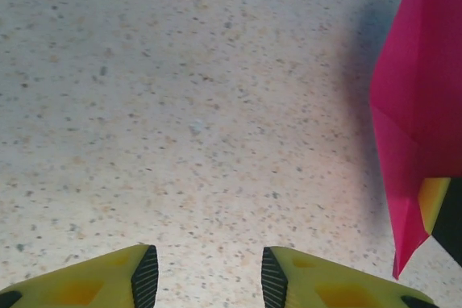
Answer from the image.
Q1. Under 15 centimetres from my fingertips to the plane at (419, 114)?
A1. nope

